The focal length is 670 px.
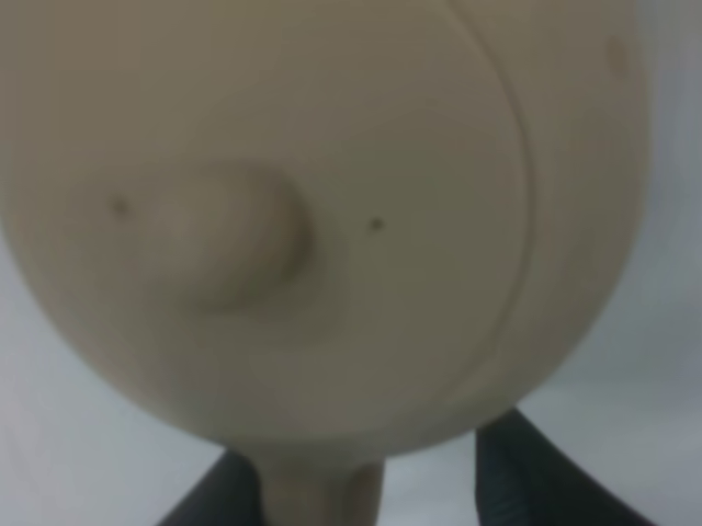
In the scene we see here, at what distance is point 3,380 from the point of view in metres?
0.172

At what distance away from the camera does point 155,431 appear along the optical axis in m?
0.175

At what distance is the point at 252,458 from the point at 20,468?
12.1cm

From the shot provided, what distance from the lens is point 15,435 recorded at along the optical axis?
17.9cm

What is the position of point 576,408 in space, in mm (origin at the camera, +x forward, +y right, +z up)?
(158, 52, -34)

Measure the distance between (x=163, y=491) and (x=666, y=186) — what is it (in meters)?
0.146

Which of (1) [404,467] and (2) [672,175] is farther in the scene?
(1) [404,467]

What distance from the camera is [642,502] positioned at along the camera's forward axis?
0.168m

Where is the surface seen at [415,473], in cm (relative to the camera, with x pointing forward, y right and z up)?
(17.0, 1.6, -5.3)

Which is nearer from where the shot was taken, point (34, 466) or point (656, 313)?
point (656, 313)

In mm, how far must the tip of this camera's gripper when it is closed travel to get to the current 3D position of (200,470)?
77

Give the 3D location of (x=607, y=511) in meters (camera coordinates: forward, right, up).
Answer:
(0.081, 0.030, -0.030)

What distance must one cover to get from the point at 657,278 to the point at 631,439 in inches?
1.70

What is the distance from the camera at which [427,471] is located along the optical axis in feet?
0.556

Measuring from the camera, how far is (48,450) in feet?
0.593

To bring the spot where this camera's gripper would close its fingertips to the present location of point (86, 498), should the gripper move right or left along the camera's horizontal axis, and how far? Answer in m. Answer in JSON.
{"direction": "left", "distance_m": 0.077}

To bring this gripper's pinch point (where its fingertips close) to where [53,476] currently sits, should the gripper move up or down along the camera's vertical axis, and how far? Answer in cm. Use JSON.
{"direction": "down", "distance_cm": 2.8}

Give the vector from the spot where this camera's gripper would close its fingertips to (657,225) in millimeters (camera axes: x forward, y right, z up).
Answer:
(16, 59, 38)

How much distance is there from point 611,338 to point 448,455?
4.9 centimetres

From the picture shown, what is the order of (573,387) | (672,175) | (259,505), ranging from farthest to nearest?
1. (573,387)
2. (672,175)
3. (259,505)

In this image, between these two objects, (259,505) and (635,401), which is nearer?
(259,505)

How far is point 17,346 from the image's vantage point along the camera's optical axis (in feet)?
0.546

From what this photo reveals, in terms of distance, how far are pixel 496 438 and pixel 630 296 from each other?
0.197ft

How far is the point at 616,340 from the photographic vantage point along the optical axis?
0.149 meters

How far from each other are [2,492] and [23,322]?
5.9cm

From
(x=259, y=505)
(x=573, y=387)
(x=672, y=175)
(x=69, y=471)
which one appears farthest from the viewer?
(x=69, y=471)

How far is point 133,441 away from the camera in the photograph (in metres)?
0.177
